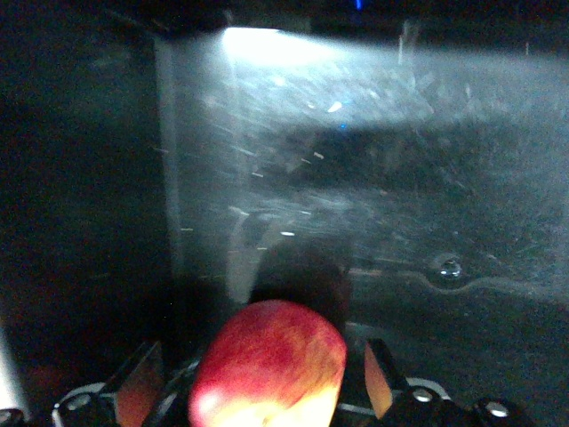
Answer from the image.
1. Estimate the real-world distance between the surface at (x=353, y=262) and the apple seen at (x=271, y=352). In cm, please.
around 6.1 centimetres
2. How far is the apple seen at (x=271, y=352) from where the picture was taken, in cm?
around 14.9 centimetres
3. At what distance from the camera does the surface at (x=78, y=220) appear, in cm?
around 13.0 centimetres
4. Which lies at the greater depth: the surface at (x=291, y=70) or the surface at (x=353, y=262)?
the surface at (x=353, y=262)
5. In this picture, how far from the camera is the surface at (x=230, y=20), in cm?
around 14.4 centimetres
